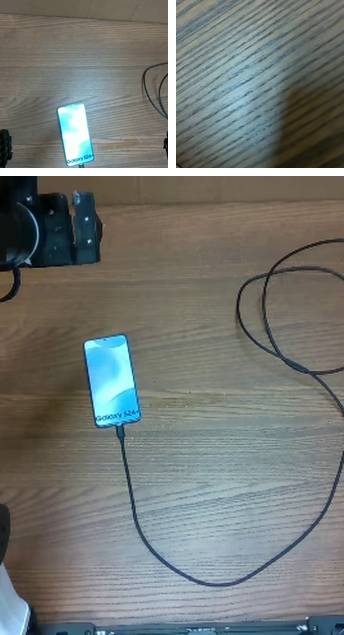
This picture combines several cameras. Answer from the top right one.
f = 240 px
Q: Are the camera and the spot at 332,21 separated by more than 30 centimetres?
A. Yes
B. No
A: B. No
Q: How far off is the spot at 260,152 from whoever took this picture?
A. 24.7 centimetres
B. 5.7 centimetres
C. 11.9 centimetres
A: C. 11.9 centimetres
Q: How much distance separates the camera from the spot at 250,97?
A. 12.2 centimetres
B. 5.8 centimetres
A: A. 12.2 centimetres
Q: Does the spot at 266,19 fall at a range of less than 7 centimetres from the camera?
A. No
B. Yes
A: A. No
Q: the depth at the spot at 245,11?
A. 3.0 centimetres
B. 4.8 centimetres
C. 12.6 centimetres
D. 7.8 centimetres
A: C. 12.6 centimetres
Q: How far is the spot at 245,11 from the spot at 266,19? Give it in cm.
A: 1.2 centimetres
